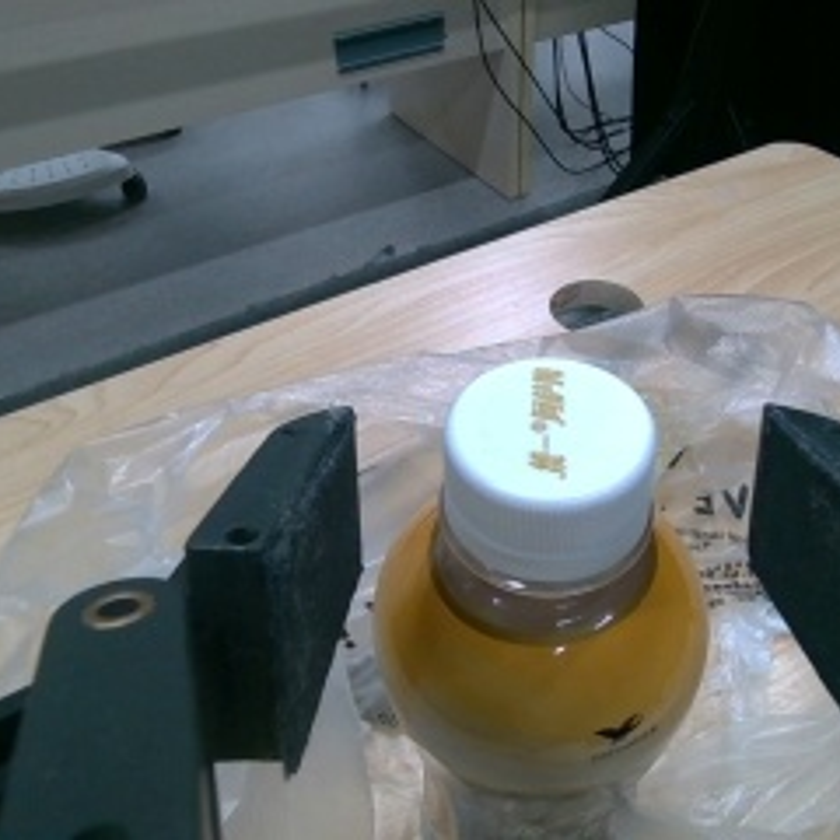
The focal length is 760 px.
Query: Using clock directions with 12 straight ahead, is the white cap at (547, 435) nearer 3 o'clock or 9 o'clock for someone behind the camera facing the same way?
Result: 3 o'clock
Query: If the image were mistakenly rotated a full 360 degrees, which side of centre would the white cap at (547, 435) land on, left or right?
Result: right
